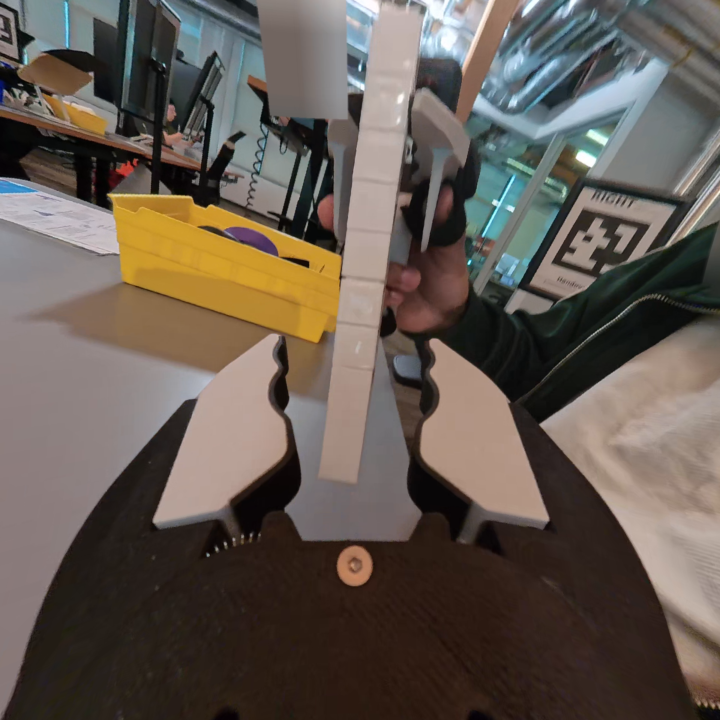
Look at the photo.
Q: the depth at the surface at 0,257?
A: 66.0 centimetres
B: 33.7 centimetres
A: B
Q: does the surface at 419,231 sit closer to the lens than the surface at 100,134 does
A: Yes
B: No
A: A
Q: depth check: the surface at 130,368 vs the surface at 594,67, which is farther
A: the surface at 130,368
B: the surface at 594,67
A: B
Q: Report the depth value at the surface at 156,233.
A: 35.6 centimetres
B: 21.0 centimetres
A: A
Q: How far off is the surface at 472,260 from whoever took this picture?
A: 943.7 centimetres
B: 229.3 centimetres
C: 113.0 centimetres
D: 465.1 centimetres
A: D
Q: Give me the direct distance from the surface at 0,257 to the surface at 594,67.
A: 638.4 centimetres
B: 439.9 centimetres
A: B
Q: Distance of the surface at 156,233 relative to the surface at 472,260?
A: 289.1 centimetres
B: 492.6 centimetres
A: B
